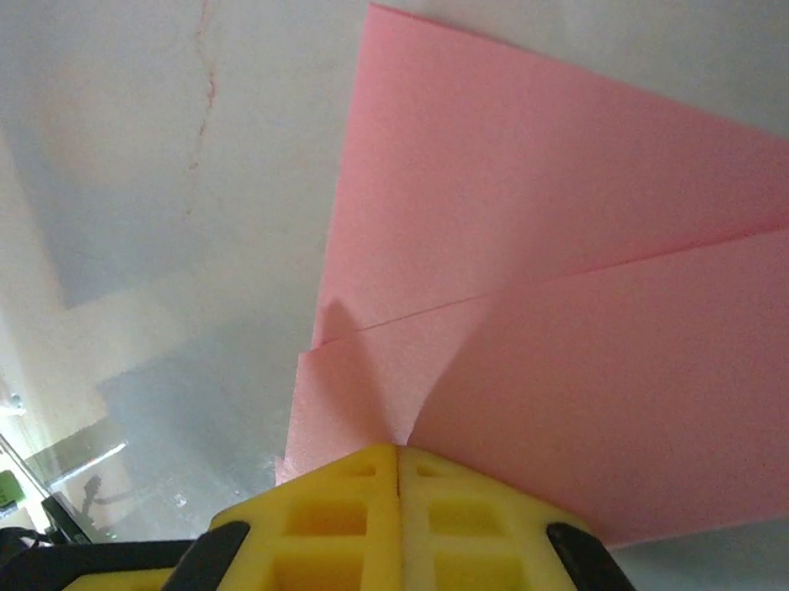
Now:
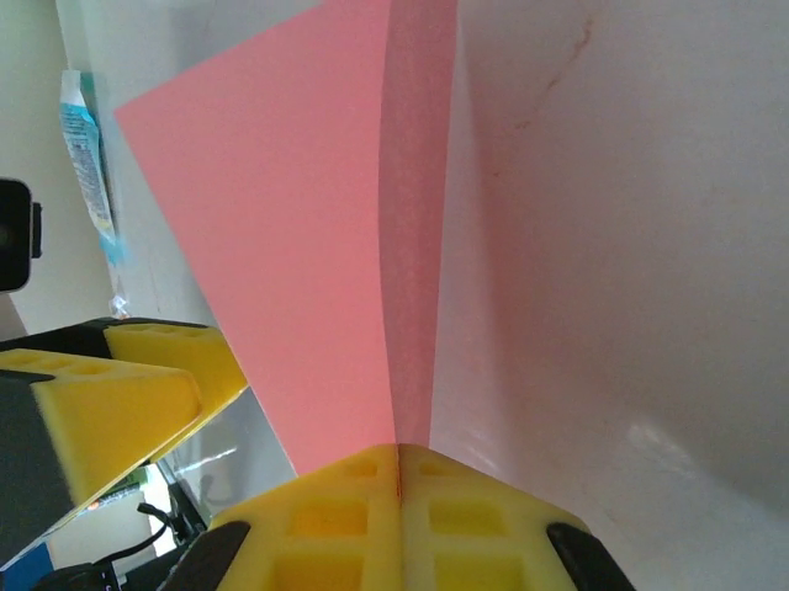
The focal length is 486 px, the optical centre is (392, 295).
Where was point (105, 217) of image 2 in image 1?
out of view
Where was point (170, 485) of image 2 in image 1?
[44, 500]
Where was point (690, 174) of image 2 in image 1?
[306, 225]
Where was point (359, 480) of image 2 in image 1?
on the gripper
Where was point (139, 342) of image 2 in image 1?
out of view
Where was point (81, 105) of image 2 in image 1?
out of view
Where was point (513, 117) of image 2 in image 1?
[183, 158]
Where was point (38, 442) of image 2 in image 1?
out of view
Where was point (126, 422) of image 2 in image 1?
out of view
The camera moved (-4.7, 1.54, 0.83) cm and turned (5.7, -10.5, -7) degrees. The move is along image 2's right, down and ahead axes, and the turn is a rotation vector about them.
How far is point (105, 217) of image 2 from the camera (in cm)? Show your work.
Same point in image 1: out of view, so can't triangulate
Estimated depth ≈ 45.8 cm
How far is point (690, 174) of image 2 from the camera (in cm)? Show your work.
Same point in image 1: (306, 225)
Lens distortion: small
Corrected for the turn = (306, 225) rotated by (-5.7, 10.5, 7) degrees = (402, 270)
Shift in x = 402 − 690 = -288 px
Pixels from centre = 402 − 392 = 10 px
Depth = (focal length × move right − pixels from centre × move ahead) / shift = (486 × (-4.7) − 10 × 0.83) / (-288) = (-2284.2 − 8.3) / (-288) = -2292.5 / (-288) = 8.0 cm
